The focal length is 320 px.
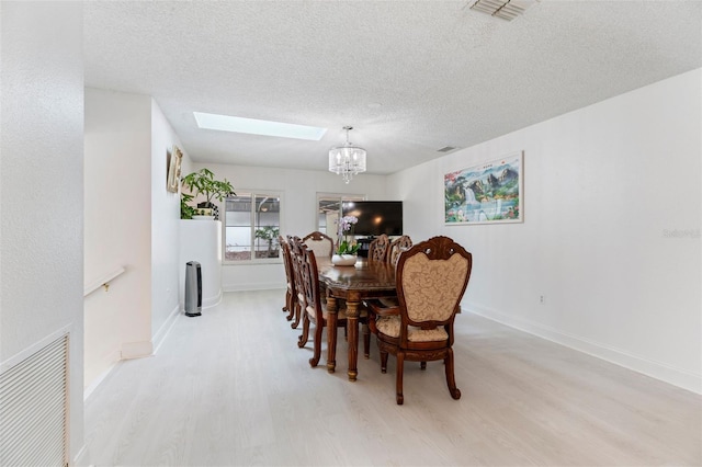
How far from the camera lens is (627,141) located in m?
2.91

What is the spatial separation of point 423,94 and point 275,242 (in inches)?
176

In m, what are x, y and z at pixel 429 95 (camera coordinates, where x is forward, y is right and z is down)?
(3.02, 0.74, -1.29)

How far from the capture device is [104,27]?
1986mm

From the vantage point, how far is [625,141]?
2.93m

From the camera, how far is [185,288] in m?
4.31

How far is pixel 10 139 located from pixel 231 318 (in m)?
3.60

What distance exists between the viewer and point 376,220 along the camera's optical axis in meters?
6.56

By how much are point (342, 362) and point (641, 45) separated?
10.6ft

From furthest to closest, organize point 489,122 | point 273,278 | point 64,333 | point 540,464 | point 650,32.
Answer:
point 273,278
point 489,122
point 650,32
point 540,464
point 64,333

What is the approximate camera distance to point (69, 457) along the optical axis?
4.42ft

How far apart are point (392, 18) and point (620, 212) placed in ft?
8.87

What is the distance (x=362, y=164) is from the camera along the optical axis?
4047 millimetres

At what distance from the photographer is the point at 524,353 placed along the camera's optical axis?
125 inches

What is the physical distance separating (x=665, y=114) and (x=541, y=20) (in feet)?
5.47

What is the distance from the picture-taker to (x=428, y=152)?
5215 mm

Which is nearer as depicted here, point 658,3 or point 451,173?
point 658,3

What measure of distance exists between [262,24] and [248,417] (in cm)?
242

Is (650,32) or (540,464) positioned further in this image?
(650,32)

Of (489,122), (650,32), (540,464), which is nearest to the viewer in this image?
(540,464)

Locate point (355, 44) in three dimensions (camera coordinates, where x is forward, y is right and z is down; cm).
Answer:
(217, 3, -128)

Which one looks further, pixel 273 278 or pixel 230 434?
pixel 273 278

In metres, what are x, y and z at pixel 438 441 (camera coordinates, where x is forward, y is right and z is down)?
(1.79, 0.49, 1.16)
